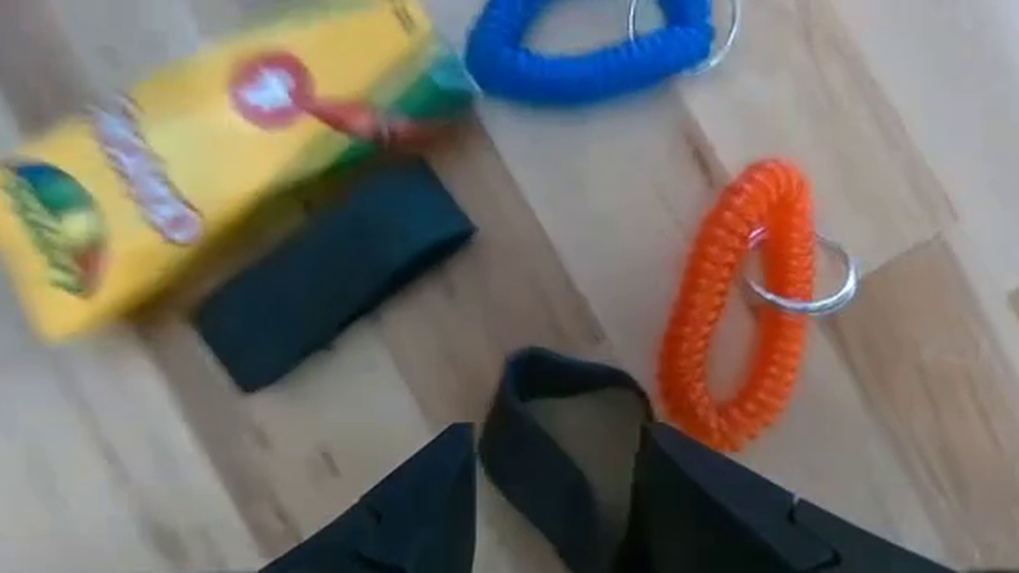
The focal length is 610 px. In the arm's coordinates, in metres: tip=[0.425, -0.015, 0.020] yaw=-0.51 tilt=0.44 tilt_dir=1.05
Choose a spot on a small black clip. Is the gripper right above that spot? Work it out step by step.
Small black clip: pixel (569, 470)
Where the gripper would land: (564, 435)
Gap right in the picture ≈ 0.000 m
Gap up in the picture ≈ -0.007 m
Picture right, in the arm's axes = (cos(yaw), sin(yaw)) = (cos(-0.51), sin(-0.51)) = (0.873, -0.488)
Picture up, in the arm's axes = (-sin(yaw), cos(yaw)) = (0.488, 0.873)
Move = gap right × picture right + gap up × picture up = 0.000 × (0.873, -0.488) + (-0.007) × (0.488, 0.873) = (-0.003, -0.006) m
Target = tip + move = (0.425, -0.015) + (-0.003, -0.006) = (0.422, -0.021) m
Distance to move = √((-0.003)² + (-0.006)²) = 0.007 m
Lined up (within 0.02 m)? 0.007 < 0.02, so yes
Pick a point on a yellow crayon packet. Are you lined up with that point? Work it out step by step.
Yellow crayon packet: pixel (198, 161)
Where the gripper would land: (564, 435)
Gap right in the picture ≈ -0.070 m
Gap up in the picture ≈ 0.052 m
Picture right, in the arm's axes = (cos(yaw), sin(yaw)) = (cos(-0.51), sin(-0.51)) = (0.873, -0.488)
Picture up, in the arm's axes = (-sin(yaw), cos(yaw)) = (0.488, 0.873)
Move = gap right × picture right + gap up × picture up = -0.070 × (0.873, -0.488) + 0.052 × (0.488, 0.873) = (-0.036, 0.080) m
Target = tip + move = (0.425, -0.015) + (-0.036, 0.080) = (0.389, 0.065) m
Distance to move = √((-0.036)² + 0.080²) = 0.088 m
Lined up (within 0.02 m)? 0.088 ≥ 0.02, so no
